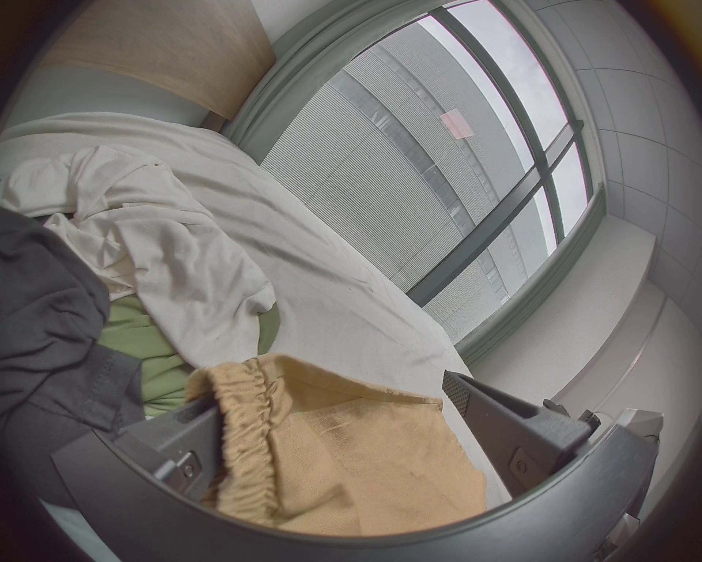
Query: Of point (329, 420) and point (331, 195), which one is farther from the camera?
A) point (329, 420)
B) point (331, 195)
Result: B)
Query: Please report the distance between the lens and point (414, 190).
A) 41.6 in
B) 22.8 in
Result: A)
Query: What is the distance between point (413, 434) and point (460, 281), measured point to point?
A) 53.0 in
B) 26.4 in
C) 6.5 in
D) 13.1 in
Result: A)
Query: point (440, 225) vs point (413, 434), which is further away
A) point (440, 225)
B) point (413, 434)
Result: A)
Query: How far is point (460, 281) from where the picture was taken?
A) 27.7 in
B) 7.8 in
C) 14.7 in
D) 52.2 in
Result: D)
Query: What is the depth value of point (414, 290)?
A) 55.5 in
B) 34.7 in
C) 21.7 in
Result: A)
